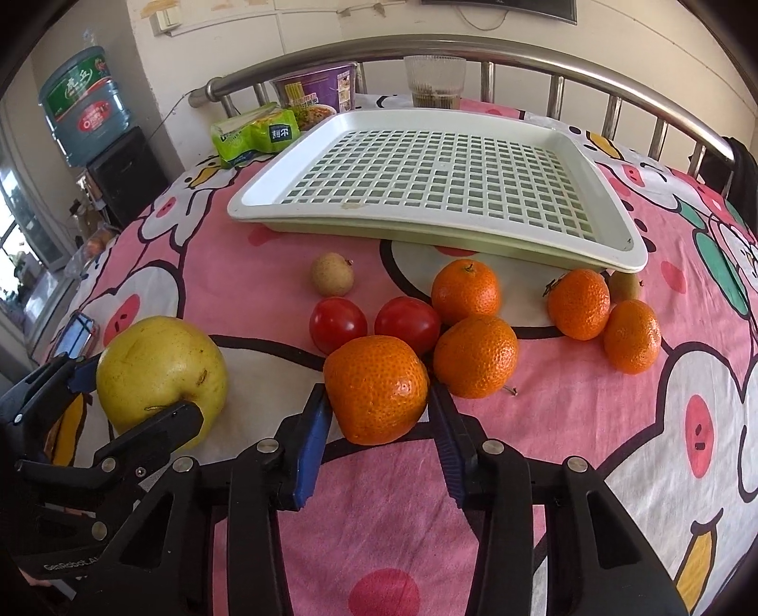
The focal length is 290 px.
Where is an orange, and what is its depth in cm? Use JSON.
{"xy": [374, 377], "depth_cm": 10.2}
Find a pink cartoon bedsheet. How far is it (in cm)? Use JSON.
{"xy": [380, 539], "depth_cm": 9.8}
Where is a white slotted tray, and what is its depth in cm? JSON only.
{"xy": [480, 182], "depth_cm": 22.2}
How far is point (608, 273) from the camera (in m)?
0.162
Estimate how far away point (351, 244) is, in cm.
20.3
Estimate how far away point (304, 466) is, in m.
0.074
